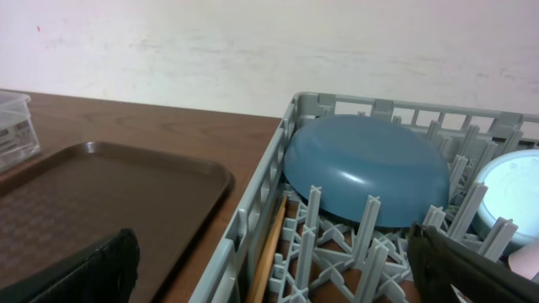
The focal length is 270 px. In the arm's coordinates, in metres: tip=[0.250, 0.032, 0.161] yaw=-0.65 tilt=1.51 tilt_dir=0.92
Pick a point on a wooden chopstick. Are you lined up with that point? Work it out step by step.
Wooden chopstick: pixel (274, 236)
Where the gripper would land, going straight down: below the image
Error right in the image ~ 0.006 m
Error up in the image ~ 0.150 m
Image right, in the arm's axes = (cos(yaw), sin(yaw)) = (cos(-0.65), sin(-0.65)) = (0.796, -0.605)
Image up, in the arm's axes = (-sin(yaw), cos(yaw)) = (0.605, 0.796)
Move = error right * image right + error up * image up = 0.006 * (0.796, -0.605) + 0.150 * (0.605, 0.796) = (0.096, 0.116) m
Target = tip + move = (0.250, 0.032) + (0.096, 0.116) = (0.346, 0.148) m
Distance to move = sqrt(0.096**2 + 0.116**2) = 0.151 m
Lined up (within 0.02 m)? 0.151 >= 0.02, so no
